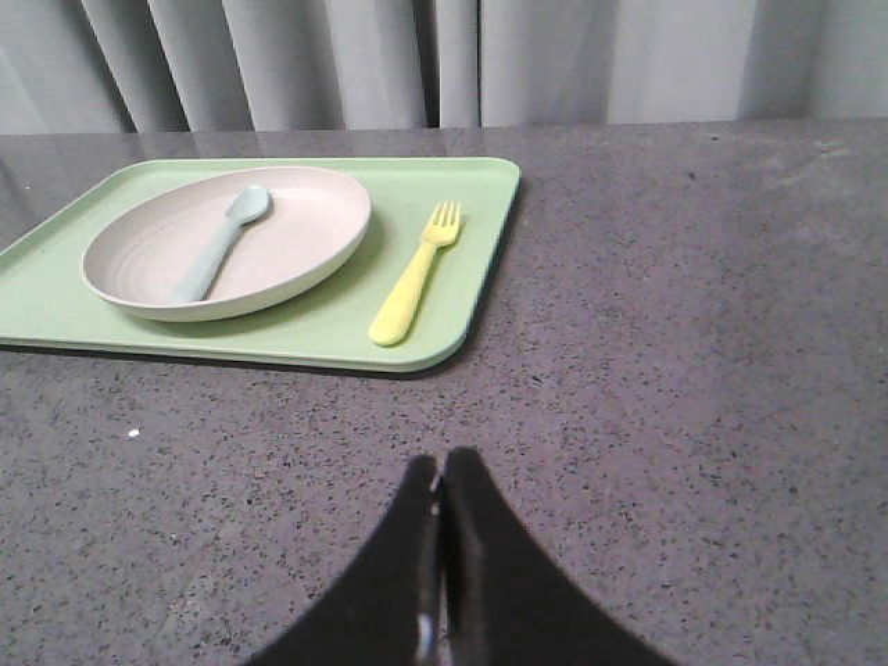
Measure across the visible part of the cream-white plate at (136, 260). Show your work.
True size ≈ 19.0 cm
Opposite edges: (88, 285), (370, 205)
Size in the image = √((370 - 88)² + (285 - 205)²) = 293 px
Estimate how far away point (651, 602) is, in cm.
25.2
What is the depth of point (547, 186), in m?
0.543
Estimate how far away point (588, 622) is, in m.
0.067
